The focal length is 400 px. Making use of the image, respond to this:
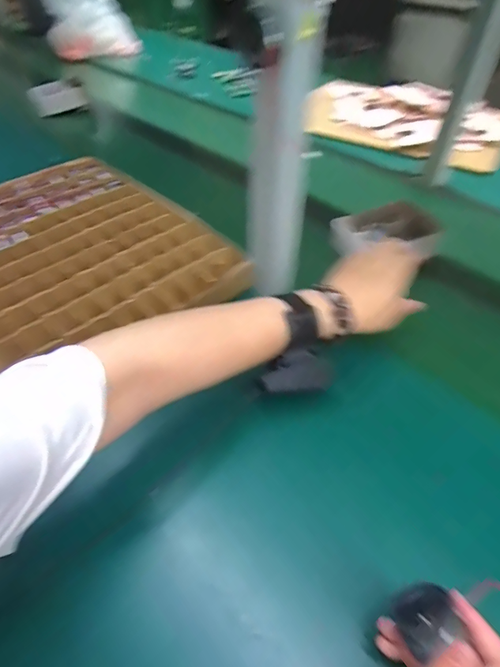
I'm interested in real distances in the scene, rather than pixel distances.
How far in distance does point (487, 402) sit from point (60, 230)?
0.580m

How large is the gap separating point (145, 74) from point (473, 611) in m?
1.534

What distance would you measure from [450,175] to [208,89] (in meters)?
0.738

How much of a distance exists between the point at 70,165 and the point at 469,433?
0.714 m

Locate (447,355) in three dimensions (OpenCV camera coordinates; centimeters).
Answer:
(23.2, 2.5, 47.2)

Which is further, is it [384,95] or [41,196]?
[384,95]

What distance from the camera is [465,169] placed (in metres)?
0.718

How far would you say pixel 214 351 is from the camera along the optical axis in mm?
327

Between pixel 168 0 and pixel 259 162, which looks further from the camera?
pixel 168 0

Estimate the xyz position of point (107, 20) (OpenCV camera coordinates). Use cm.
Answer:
(-40.7, -89.4, 112.0)

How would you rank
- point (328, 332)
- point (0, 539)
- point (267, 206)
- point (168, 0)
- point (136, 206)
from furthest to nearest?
point (168, 0) → point (136, 206) → point (267, 206) → point (328, 332) → point (0, 539)

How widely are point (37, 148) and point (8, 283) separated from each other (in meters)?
0.985

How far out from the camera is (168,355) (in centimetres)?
30.8

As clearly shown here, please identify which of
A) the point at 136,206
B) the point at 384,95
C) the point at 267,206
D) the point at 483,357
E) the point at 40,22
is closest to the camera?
the point at 267,206

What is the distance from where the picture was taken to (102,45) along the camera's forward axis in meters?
1.192

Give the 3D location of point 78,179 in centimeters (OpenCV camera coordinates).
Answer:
(-27.5, -24.9, 63.9)

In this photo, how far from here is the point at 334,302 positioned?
374 mm

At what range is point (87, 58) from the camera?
1237 millimetres

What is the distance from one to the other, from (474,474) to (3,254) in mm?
622

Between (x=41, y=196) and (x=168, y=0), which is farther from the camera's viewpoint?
(x=168, y=0)

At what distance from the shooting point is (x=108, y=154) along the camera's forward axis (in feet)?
3.706

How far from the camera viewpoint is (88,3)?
3.333 feet

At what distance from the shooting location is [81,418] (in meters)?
0.252
